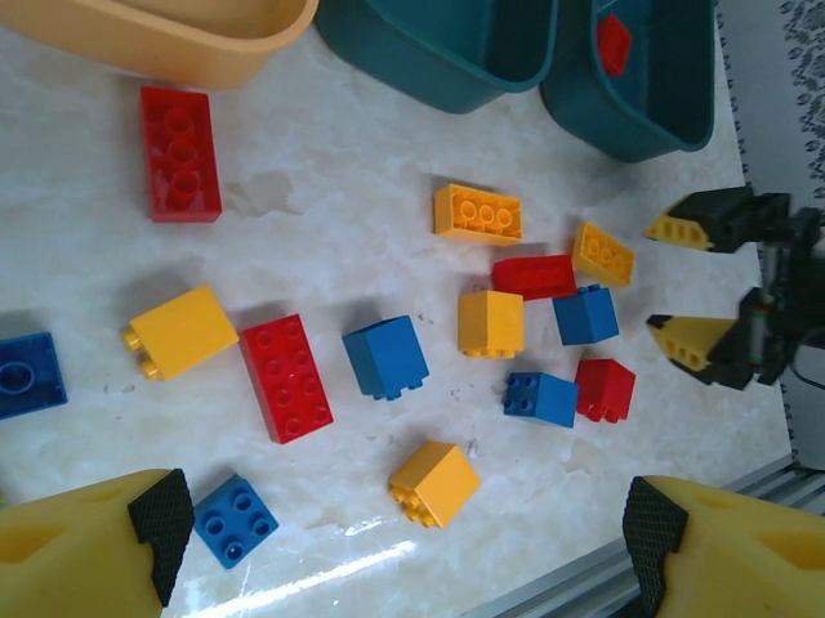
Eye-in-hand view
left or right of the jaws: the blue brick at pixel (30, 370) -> left
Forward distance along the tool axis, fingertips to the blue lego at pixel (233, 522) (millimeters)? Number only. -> 107
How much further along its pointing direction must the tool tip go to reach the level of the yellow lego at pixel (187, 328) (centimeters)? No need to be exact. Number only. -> 14
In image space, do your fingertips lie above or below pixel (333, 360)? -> below
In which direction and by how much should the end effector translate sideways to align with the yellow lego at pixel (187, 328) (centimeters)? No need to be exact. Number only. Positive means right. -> -10
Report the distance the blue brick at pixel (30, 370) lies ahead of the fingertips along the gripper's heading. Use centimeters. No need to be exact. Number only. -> 11
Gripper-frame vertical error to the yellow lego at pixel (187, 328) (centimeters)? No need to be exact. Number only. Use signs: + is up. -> -4
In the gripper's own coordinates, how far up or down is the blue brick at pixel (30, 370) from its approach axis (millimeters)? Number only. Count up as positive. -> -42
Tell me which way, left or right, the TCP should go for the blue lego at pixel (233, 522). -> left
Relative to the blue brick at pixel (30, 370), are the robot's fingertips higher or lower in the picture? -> lower
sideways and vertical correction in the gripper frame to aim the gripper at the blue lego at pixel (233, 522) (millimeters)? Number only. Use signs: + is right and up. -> [-85, -128]
